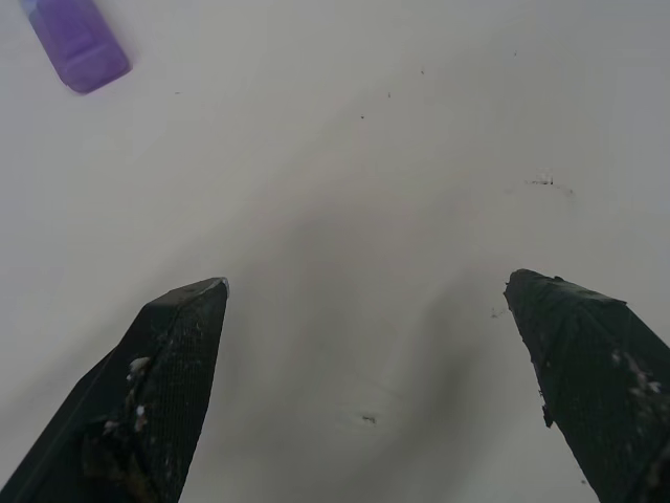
(1) Please tell me the depth of the surface at x=375, y=99 as seen from the camera. Give it in meters. Format: JSON
Solution: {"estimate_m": 0.161}
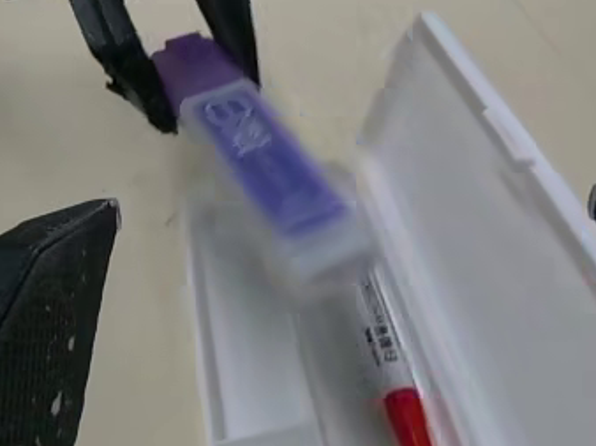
(2) Please tell me the depth of the surface at x=455, y=314 as seen from the camera. Give it in meters. Format: JSON
Solution: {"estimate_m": 0.274}
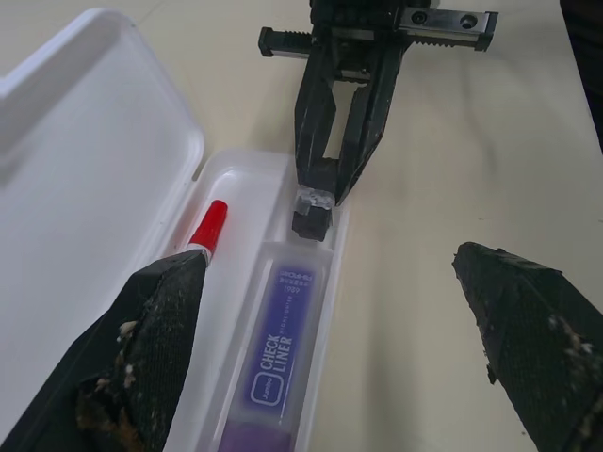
(3) Please tell me the depth of the surface at x=555, y=416 as seen from the camera. Give it in meters. Format: JSON
Solution: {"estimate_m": 0.064}
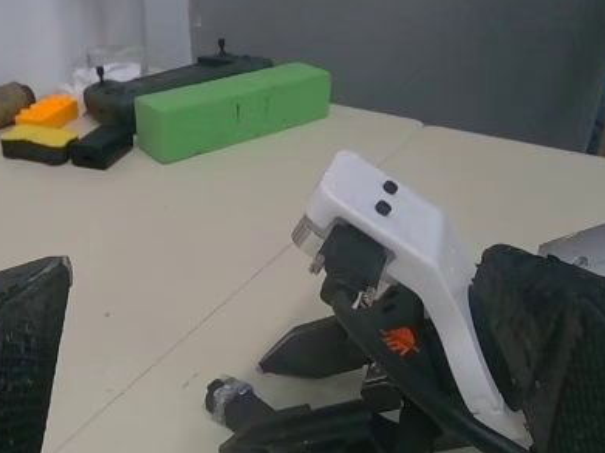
(4) Please tell me the depth of the surface at x=147, y=365 as seen from the camera. Give it in meters. Format: JSON
Solution: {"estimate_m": 0.310}
